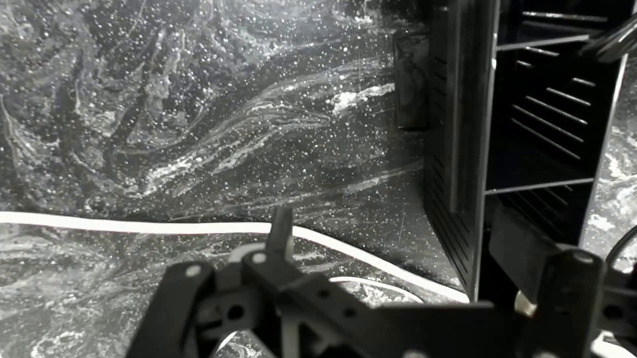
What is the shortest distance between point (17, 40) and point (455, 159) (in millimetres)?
308

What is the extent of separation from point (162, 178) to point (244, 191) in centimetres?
6.8

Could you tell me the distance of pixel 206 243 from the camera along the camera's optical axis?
0.340m

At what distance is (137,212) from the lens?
325 millimetres

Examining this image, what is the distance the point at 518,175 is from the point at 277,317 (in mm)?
173

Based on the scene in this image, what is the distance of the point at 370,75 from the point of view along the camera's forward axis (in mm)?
275

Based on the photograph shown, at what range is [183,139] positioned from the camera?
295 millimetres

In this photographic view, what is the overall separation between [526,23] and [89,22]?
28.9 cm

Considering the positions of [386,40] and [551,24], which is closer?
[551,24]

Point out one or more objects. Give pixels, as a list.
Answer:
- white cord [148, 227]

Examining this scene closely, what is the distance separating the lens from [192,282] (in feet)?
0.332

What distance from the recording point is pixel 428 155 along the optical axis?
0.947ft

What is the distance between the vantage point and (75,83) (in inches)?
10.84

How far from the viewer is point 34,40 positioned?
0.861ft

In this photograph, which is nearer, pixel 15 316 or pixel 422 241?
pixel 422 241

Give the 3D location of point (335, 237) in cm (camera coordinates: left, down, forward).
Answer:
(-1.6, 5.4, 34.0)

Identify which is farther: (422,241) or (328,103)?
(422,241)

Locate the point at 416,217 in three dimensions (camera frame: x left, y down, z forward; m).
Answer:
(-0.088, 0.035, 0.331)
